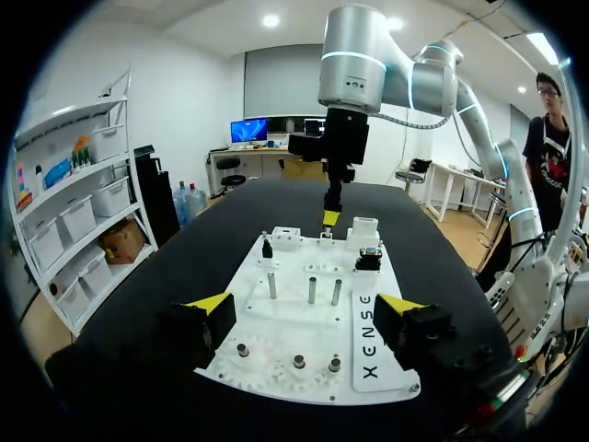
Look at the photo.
Depth check: which is nearer the camera, the surface at <211, 315> or the surface at <319, 97>?
=> It looks like the surface at <211, 315> is nearer.
depth of the surface at <298, 365>
Report lengths in mm.
=> Approximately 128 mm.
Depth of the surface at <307, 293> from the viewer? Report lengths in mm.
=> 249 mm, roughly.
Is the surface at <293, 333> or the surface at <410, 171> the nearer one?
=> The closer one is the surface at <293, 333>.
